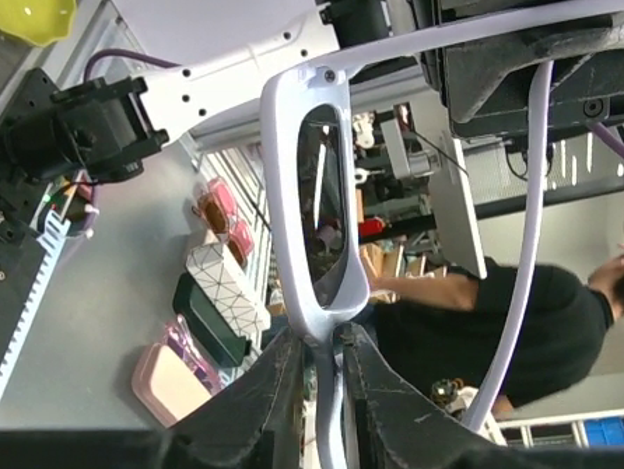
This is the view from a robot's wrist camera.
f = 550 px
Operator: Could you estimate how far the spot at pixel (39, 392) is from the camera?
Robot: 19.6in.
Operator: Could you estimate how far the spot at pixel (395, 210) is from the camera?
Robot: 166.2in.
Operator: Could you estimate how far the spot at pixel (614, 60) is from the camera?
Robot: 6.4in.
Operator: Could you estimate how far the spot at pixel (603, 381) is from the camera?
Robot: 163.5in.
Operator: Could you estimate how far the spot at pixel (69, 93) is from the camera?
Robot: 18.7in.
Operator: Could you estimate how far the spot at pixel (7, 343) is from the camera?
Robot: 18.6in.
